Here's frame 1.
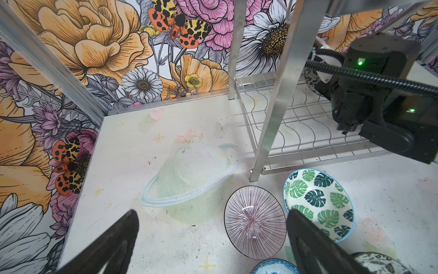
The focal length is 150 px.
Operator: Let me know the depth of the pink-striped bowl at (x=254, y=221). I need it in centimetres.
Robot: 32.2 centimetres
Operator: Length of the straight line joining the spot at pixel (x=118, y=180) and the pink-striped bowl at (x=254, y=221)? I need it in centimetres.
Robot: 35.9 centimetres
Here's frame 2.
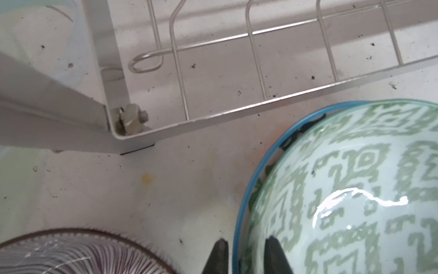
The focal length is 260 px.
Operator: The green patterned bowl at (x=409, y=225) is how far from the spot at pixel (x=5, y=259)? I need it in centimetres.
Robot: 17.6 centimetres
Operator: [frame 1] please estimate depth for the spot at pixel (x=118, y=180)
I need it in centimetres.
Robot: 41.4 centimetres
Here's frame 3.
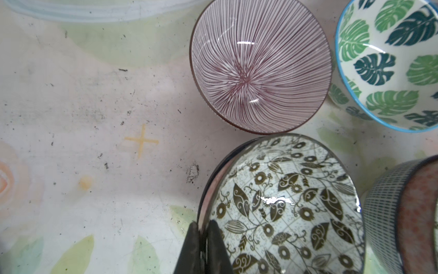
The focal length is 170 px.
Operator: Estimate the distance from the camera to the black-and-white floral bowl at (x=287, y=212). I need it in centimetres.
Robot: 15.2 centimetres
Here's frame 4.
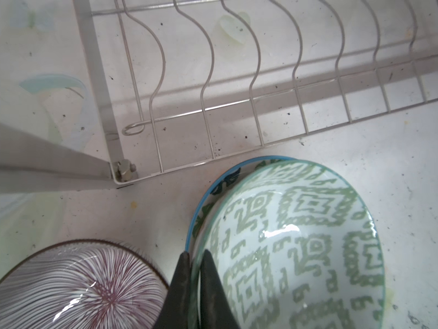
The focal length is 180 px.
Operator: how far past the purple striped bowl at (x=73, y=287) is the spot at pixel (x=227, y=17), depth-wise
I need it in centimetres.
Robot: 6.3 centimetres
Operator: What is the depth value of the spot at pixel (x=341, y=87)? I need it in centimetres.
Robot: 21.0 centimetres
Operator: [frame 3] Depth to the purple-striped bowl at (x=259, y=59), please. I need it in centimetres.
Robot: 18.1 centimetres
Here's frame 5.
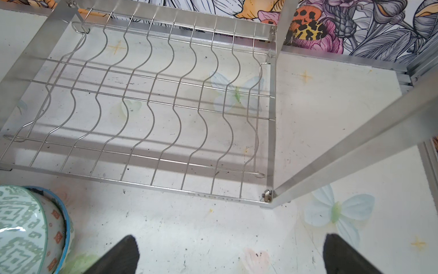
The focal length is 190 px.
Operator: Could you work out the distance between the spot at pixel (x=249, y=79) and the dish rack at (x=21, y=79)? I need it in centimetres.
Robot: 34.8 centimetres
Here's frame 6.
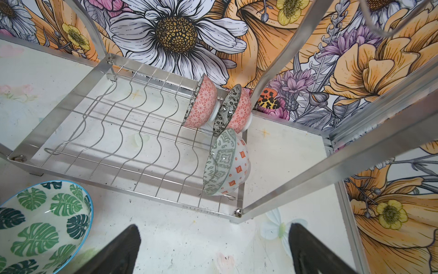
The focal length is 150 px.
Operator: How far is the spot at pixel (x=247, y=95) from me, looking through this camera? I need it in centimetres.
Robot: 31.1 centimetres
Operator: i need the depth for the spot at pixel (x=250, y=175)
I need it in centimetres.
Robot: 37.4 centimetres
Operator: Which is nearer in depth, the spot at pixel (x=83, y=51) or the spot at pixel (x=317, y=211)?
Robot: The spot at pixel (x=317, y=211)
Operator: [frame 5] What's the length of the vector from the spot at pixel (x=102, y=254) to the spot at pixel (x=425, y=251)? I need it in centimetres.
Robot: 45.2 centimetres
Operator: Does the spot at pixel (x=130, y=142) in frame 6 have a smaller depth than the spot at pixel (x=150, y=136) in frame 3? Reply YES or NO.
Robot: NO
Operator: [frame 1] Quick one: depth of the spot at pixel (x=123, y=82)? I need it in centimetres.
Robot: 50.3 centimetres
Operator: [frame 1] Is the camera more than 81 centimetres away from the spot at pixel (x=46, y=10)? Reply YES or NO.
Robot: NO
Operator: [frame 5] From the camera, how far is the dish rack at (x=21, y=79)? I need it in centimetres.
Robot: 29.1 centimetres
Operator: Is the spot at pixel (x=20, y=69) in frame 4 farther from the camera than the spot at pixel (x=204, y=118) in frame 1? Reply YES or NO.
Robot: NO
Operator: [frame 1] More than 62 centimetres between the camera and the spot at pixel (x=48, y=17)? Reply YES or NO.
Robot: NO
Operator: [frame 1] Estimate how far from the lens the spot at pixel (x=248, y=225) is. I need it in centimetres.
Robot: 32.0 centimetres
